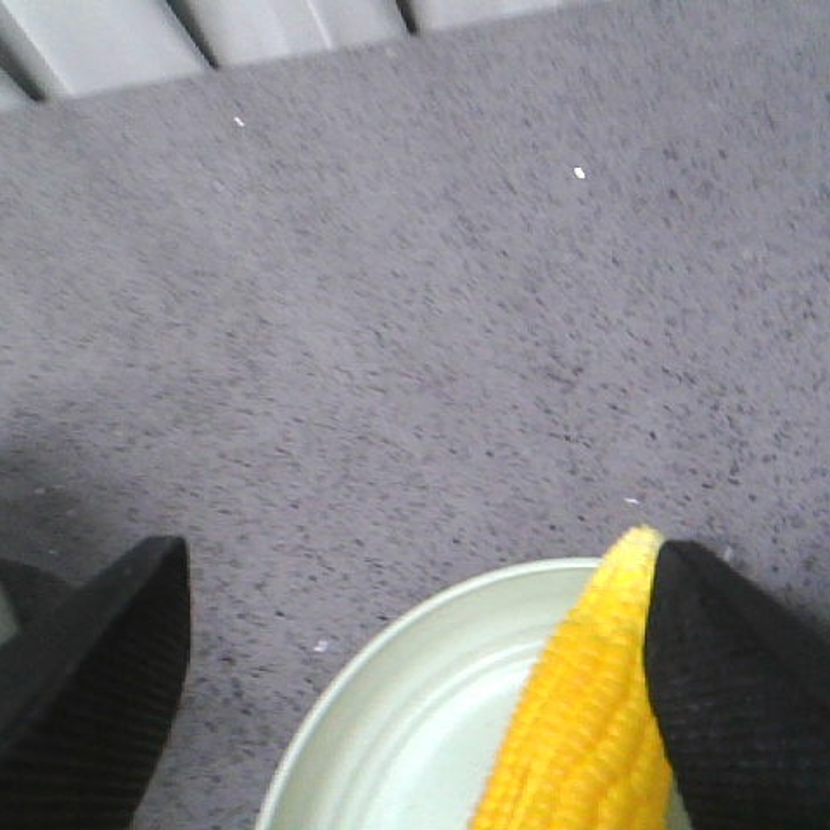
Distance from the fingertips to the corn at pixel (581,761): 0.125 meters.
